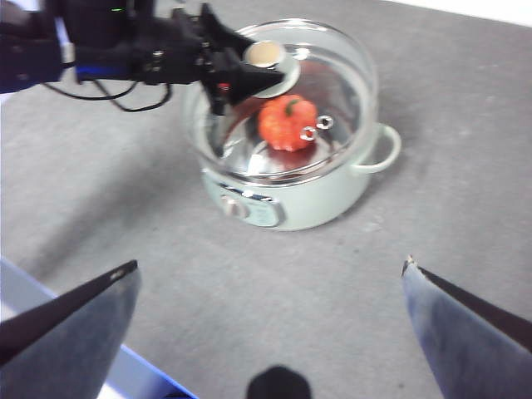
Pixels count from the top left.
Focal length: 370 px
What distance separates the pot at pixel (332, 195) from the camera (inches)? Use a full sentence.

From where the picture was taken, the pot at pixel (332, 195) is about 18.1 inches away.

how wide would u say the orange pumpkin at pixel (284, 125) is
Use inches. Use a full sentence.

To grasp the orange pumpkin at pixel (284, 125), the gripper must open about 3.2 inches.

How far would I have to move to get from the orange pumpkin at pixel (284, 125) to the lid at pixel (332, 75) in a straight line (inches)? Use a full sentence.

Going straight from the orange pumpkin at pixel (284, 125) to the lid at pixel (332, 75) covers 3.8 inches.

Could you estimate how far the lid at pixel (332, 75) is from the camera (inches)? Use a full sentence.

Measured from the camera, the lid at pixel (332, 75) is 20.4 inches away.

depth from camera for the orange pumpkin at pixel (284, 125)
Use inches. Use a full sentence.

The z-distance from the camera to the orange pumpkin at pixel (284, 125) is 19.9 inches.

